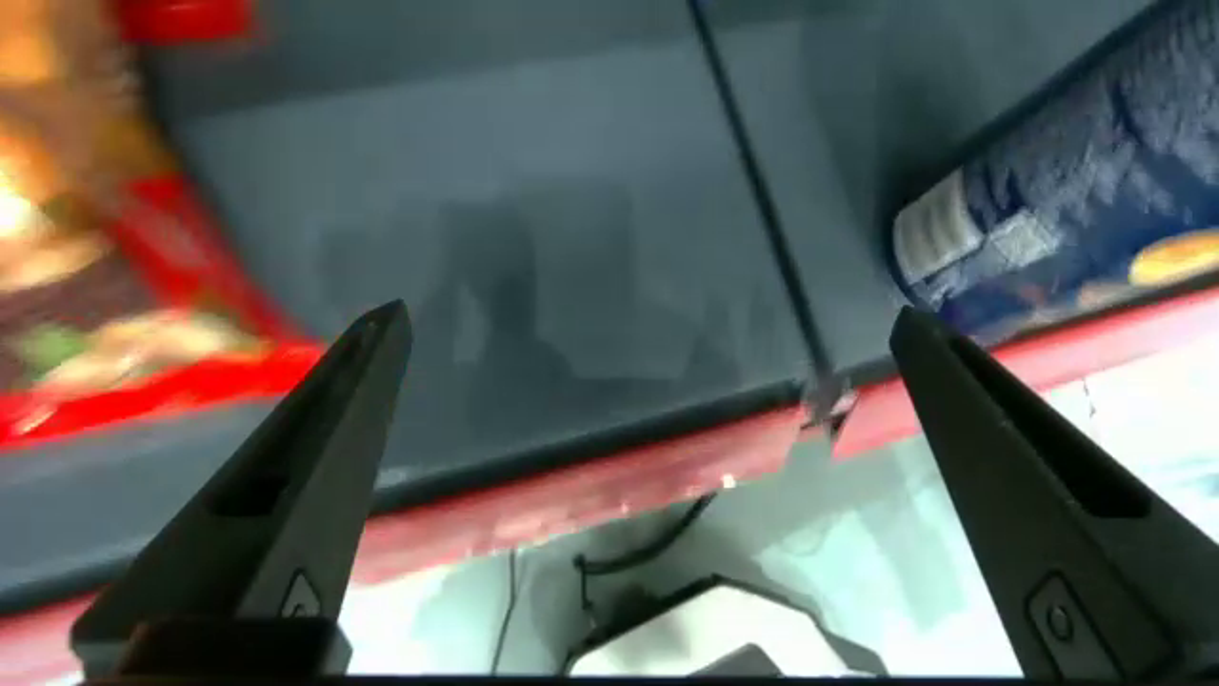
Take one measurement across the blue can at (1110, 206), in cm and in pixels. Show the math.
Physical span ≈ 5.3 cm
Edges: (1035, 111), (1169, 282)
Apparent span = √((1169 - 1035)² + (282 - 111)²) = 217 px
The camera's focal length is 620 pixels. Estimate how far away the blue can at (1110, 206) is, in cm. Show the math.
Distance = focal length · physical span / apparent span = 620 · 5.3 / 217 = 15.1 cm
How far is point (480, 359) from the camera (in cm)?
19.2
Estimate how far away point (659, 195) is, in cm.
21.2
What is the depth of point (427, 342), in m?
0.191
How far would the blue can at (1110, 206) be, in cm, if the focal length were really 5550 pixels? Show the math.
Distance = focal length · physical span / apparent span = 5550 · 5.3 / 217 = 135.6 cm
